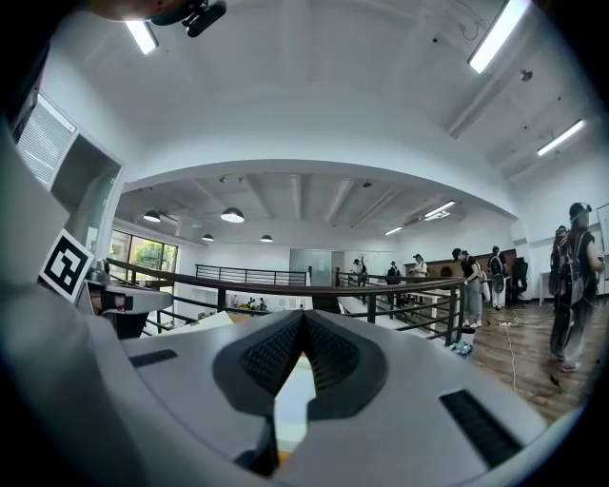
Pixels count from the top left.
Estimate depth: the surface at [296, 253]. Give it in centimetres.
Roughly 671.1 centimetres from the viewpoint.
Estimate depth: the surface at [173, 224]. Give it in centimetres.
Roughly 380.6 centimetres from the viewpoint.
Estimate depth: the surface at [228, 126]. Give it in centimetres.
Roughly 134.1 centimetres from the viewpoint.
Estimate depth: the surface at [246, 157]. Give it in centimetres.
Roughly 123.8 centimetres from the viewpoint.
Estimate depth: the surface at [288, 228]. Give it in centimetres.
Roughly 666.7 centimetres from the viewpoint.
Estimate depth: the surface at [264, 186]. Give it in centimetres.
Roughly 429.0 centimetres from the viewpoint.
